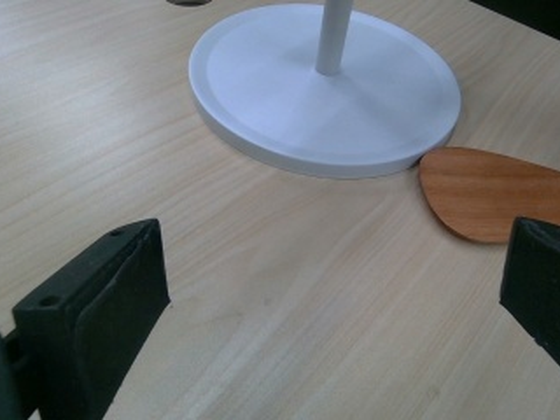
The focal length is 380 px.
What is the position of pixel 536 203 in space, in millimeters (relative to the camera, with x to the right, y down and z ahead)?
(158, -4, 226)

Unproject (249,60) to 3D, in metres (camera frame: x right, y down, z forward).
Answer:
(-0.023, -0.113, 0.287)

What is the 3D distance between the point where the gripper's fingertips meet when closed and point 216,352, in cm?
9.0

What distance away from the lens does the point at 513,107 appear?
29.4cm

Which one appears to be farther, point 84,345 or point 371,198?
point 371,198

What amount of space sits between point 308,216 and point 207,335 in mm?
84

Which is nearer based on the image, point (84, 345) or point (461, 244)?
point (84, 345)

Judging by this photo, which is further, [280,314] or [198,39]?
[198,39]

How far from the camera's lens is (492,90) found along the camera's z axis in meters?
0.306

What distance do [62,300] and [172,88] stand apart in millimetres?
242

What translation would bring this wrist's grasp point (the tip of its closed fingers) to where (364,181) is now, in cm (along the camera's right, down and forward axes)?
(3.8, -2.5, 12.3)

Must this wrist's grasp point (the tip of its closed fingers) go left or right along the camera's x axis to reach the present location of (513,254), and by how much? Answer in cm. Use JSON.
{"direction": "right", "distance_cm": 3.3}

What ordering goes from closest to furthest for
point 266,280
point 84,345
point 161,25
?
point 84,345
point 266,280
point 161,25

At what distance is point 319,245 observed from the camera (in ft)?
0.670

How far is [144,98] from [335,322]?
19.9 cm

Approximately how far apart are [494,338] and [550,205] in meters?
0.102

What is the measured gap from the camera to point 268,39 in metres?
0.306

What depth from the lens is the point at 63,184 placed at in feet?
0.713

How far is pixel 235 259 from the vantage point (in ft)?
0.643

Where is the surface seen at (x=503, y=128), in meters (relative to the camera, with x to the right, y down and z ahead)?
(0.168, -0.061, 0.277)

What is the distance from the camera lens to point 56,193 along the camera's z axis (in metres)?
0.214

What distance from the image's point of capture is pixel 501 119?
28.3 cm

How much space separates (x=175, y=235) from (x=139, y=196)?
3.5 cm

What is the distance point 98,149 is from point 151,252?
0.173m

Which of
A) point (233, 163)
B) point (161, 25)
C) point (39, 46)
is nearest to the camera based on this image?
point (233, 163)

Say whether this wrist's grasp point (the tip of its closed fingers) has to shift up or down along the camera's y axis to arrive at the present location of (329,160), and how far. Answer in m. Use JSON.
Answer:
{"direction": "up", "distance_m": 0.037}

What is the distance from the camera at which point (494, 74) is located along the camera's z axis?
0.321 m
